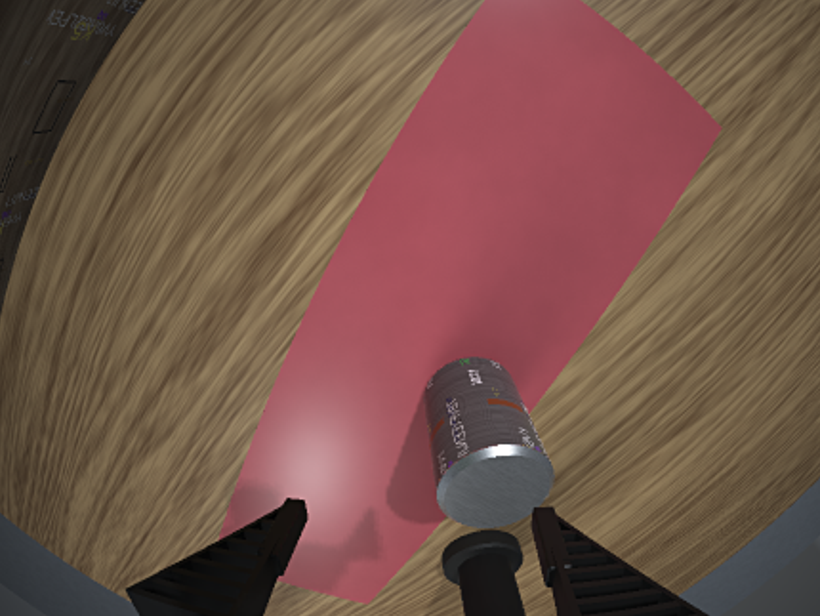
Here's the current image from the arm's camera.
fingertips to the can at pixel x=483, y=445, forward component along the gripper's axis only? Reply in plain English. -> Something like 110mm.
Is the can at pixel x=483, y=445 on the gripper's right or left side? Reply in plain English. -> That's right.
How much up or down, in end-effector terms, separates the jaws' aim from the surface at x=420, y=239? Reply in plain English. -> Offset is 73mm up.
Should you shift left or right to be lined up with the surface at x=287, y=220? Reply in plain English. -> Easy: left.
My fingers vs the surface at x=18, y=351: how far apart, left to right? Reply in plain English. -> About 407mm left, I think.
